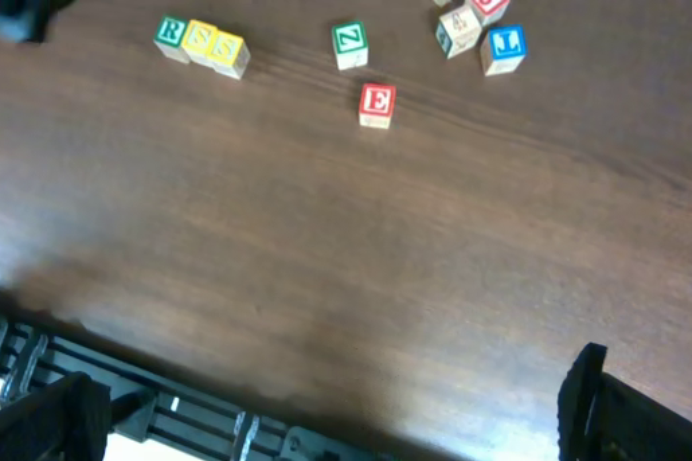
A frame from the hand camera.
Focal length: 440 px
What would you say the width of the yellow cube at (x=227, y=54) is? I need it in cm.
3.9 centimeters
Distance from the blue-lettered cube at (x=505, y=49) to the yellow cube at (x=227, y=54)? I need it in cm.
26.8 centimeters
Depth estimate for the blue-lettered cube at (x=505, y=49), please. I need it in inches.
16.0 inches
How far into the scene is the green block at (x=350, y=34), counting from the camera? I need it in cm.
42.3 centimeters
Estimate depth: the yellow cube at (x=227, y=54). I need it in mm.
436 millimeters
